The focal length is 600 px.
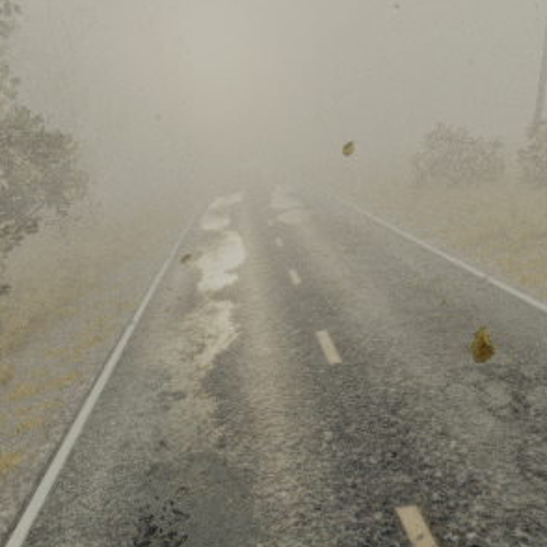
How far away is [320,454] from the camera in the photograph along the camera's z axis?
6021mm

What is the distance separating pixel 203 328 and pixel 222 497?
5754 mm

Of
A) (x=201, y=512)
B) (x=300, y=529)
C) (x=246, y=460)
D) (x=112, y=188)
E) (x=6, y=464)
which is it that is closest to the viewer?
(x=300, y=529)

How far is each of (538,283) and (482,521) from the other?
7824 mm

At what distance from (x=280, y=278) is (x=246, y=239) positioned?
6.70m

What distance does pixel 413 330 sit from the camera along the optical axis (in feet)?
30.5

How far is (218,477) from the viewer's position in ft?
19.4

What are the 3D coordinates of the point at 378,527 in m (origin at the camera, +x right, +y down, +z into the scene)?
(0.86, 2.10, 4.77)

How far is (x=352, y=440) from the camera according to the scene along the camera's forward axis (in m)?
6.22

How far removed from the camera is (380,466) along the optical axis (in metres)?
5.66

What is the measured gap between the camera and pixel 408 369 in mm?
7851

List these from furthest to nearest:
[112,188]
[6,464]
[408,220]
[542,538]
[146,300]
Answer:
1. [112,188]
2. [408,220]
3. [146,300]
4. [6,464]
5. [542,538]

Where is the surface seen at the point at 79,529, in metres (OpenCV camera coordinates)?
(-1.86, 2.45, 5.44)

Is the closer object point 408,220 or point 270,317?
point 270,317

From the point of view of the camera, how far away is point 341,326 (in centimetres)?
994

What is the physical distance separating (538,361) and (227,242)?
1392cm

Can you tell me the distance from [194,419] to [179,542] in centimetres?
241

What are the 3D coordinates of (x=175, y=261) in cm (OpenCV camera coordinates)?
(-315, -31, 1893)

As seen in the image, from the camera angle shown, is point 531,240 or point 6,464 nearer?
point 6,464

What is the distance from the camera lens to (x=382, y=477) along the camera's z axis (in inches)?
215

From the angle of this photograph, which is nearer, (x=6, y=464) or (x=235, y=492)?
(x=235, y=492)

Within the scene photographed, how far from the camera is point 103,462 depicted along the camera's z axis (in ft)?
21.9

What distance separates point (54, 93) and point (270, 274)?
18516 mm
